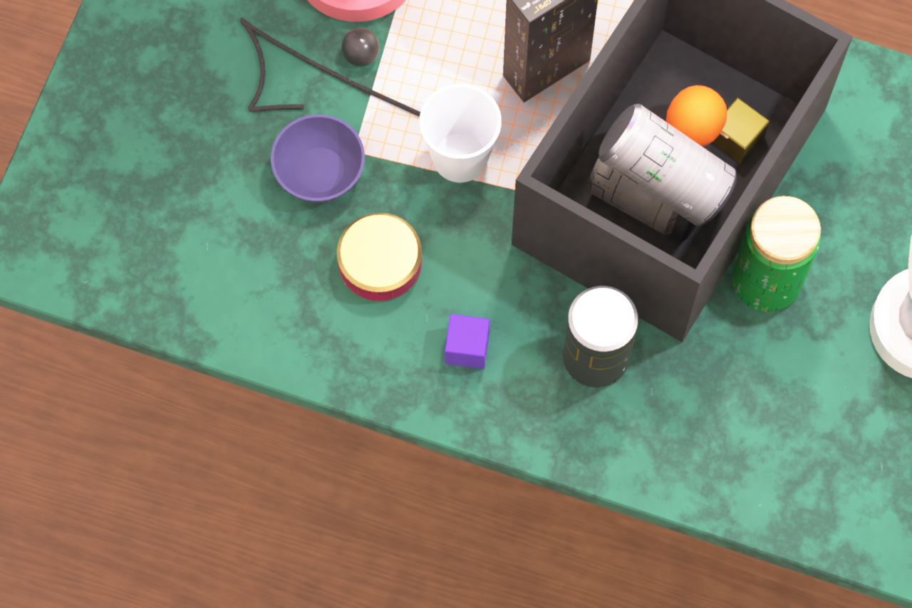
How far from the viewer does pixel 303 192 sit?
2.297 m

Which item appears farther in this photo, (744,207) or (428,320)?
(428,320)

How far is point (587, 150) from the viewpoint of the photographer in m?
2.320

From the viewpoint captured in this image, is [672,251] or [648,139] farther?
[672,251]

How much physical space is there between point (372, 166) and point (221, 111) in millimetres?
169

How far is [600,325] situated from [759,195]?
0.202 metres

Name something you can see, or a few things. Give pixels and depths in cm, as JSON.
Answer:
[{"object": "can", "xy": [667, 164], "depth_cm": 213.4}]

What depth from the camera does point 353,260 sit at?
2245 millimetres

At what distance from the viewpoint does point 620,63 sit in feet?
7.367

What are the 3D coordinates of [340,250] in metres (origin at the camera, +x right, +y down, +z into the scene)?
(-0.115, -0.054, 2.249)

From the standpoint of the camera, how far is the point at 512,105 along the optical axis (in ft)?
7.679

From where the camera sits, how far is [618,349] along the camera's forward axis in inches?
83.88

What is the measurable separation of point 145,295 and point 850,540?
0.740m

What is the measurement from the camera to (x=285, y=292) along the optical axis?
7.451 feet

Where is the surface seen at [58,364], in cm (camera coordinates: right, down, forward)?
(-53.7, 8.1, 304.0)

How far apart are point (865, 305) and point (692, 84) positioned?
294mm

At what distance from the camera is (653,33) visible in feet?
7.632
